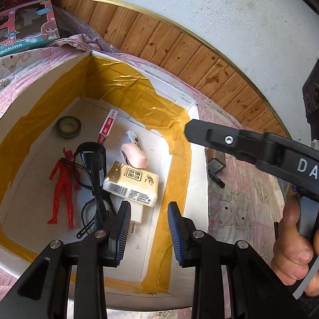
What's the 3D distance the yellow tissue pack at (132,184) to the point at (129,95)? Measure in centimetres. -> Around 17.8 cm.
What's the 3D distance the point at (119,270) to the point at (248,211)? Measure in centimetres. -> Around 40.7 cm.
What's the 3D distance the point at (125,62) to the point at (245,121)? Measure in centimetres. -> Around 65.6 cm.
What's the 3D distance the point at (22,127) to the point at (194,112)? Measure in centimetres. -> Around 26.5 cm.
Depth estimate for the yellow tissue pack at (132,184), please. Measure in centimetres. -> Roughly 19.6 cm from the viewpoint.
